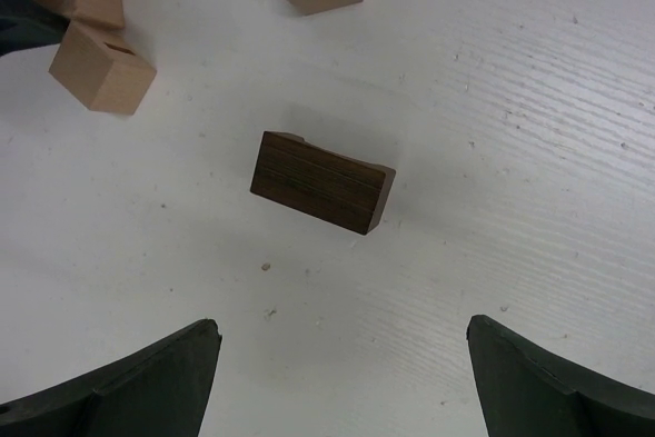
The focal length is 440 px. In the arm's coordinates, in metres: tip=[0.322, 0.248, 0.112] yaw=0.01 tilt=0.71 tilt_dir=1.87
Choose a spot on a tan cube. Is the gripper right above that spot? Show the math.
Tan cube: pixel (95, 63)
Spot straight below the gripper: (388, 274)
Gap right in the image ≈ -0.135 m
Gap up in the image ≈ 0.105 m
Image right, in the arm's axes = (cos(yaw), sin(yaw)) = (cos(0.01), sin(0.01)) = (1.000, 0.010)
Image up, in the arm's axes = (-sin(yaw), cos(yaw)) = (-0.010, 1.000)
Move = gap right × image right + gap up × image up = -0.135 × (1.000, 0.010) + 0.105 × (-0.010, 1.000) = (-0.136, 0.104) m
Target = tip + move = (0.322, 0.248) + (-0.136, 0.104) = (0.186, 0.352) m
Distance to move = √((-0.136)² + 0.104²) = 0.171 m
Lined up (within 0.02 m)? 0.171 ≥ 0.02, so no
